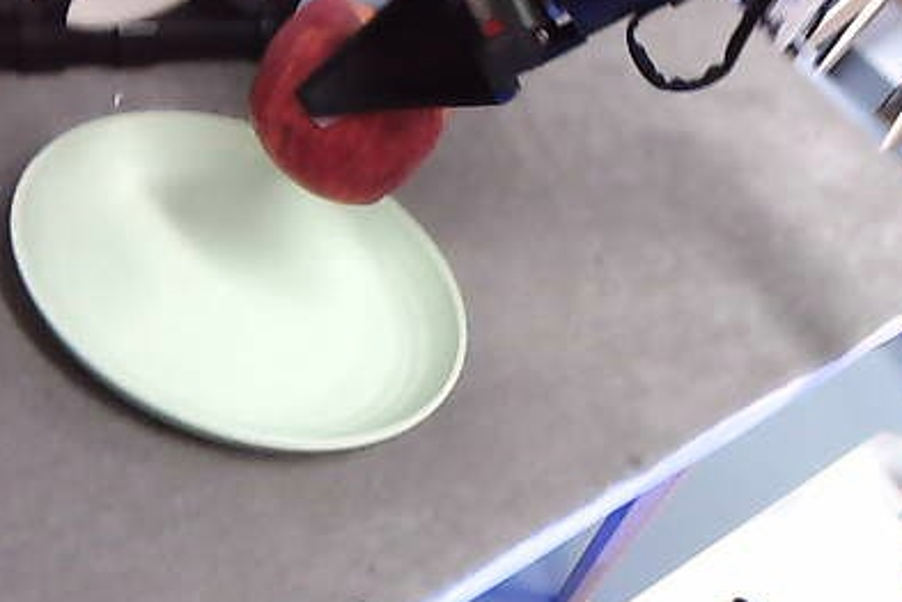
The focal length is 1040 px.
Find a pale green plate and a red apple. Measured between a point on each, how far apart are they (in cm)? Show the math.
Pale green plate: pixel (267, 315), depth ≈ 47.2 cm
Red apple: pixel (354, 159), depth ≈ 44.1 cm
Gap in the image plane ≈ 7.7 cm
Depth gap = 47.2 − 44.1 = 3.1 cm
Distance = √(gap in the image plane² + depth gap²) = √(7.7² + 3.1²) = 8.3 cm
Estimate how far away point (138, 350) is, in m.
0.424
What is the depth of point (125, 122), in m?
0.476
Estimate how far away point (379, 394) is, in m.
0.475
